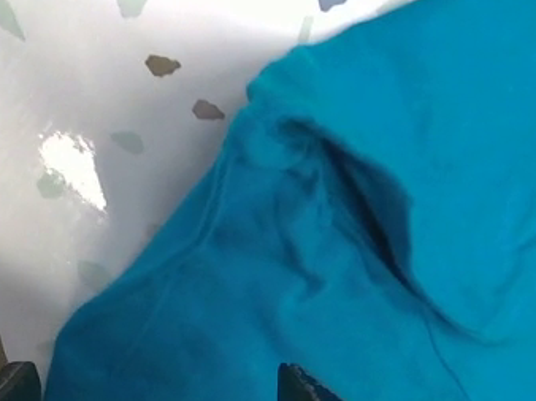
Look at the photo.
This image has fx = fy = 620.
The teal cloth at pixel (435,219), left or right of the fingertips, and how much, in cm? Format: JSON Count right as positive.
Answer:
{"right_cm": 8.5}
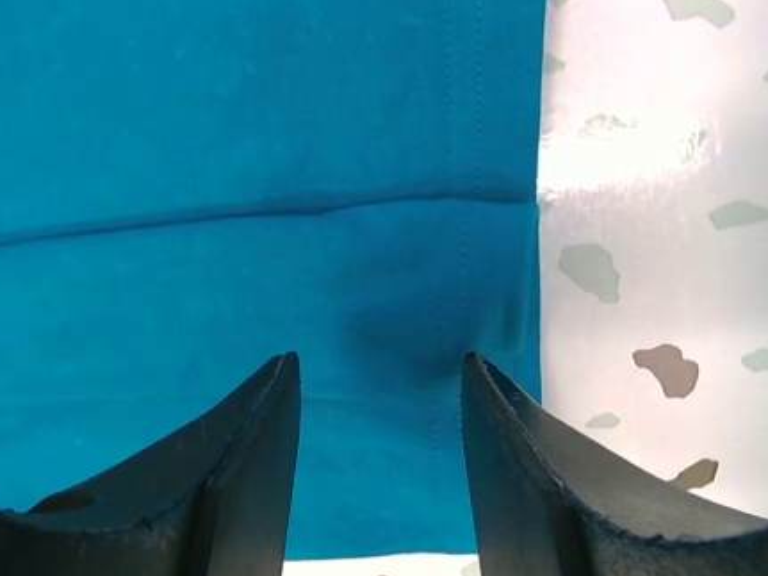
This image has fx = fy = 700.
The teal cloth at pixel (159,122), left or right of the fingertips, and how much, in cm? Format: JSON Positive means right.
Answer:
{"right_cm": -5.1}
